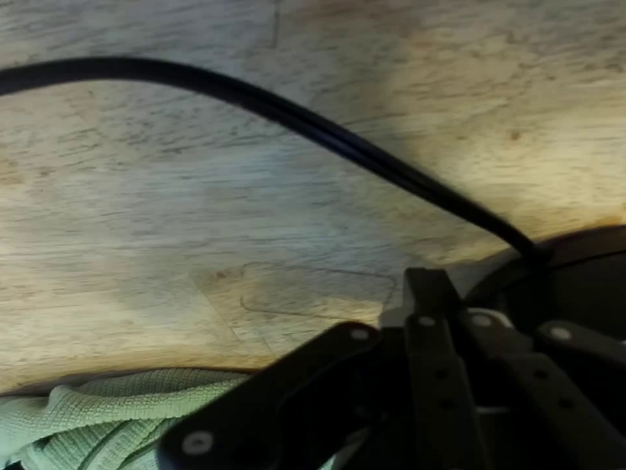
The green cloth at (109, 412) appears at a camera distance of 26.4 centimetres.
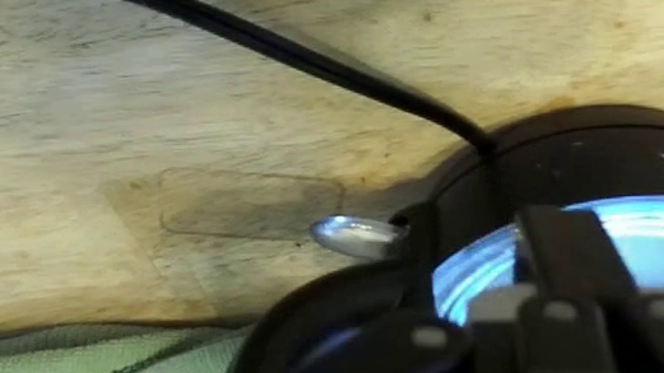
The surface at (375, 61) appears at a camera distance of 32.0 centimetres.
